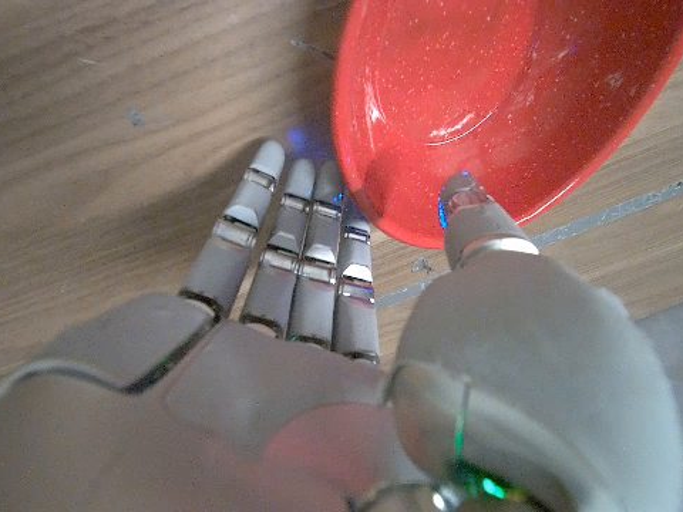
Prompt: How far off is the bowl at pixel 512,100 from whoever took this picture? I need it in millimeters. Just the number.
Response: 188

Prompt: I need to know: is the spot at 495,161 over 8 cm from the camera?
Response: yes

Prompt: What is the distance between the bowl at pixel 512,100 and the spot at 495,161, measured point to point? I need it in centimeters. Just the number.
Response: 3.4

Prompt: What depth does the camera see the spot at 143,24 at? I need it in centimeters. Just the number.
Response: 13.4

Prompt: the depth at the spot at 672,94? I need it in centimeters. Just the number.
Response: 23.4

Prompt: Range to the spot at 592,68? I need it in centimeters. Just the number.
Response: 16.6

